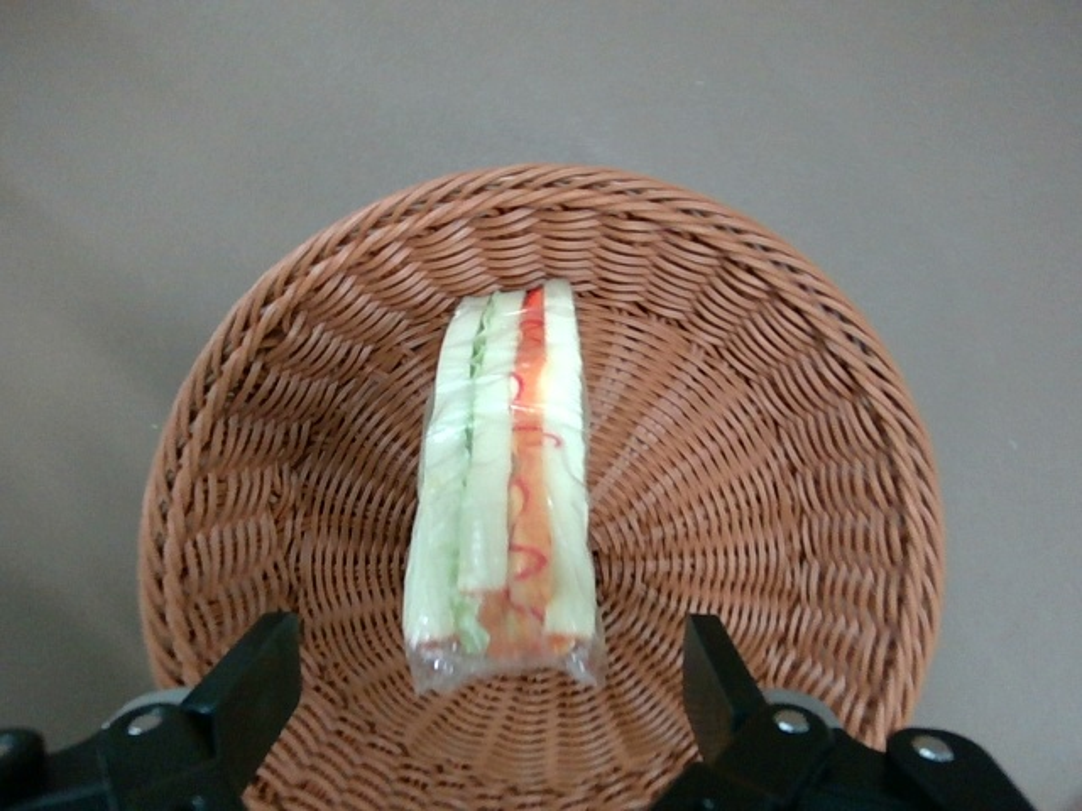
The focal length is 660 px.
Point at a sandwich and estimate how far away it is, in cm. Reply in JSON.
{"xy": [506, 490], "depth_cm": 18.5}
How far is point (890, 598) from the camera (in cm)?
24.8
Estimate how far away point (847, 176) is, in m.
0.282
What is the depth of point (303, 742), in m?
0.262
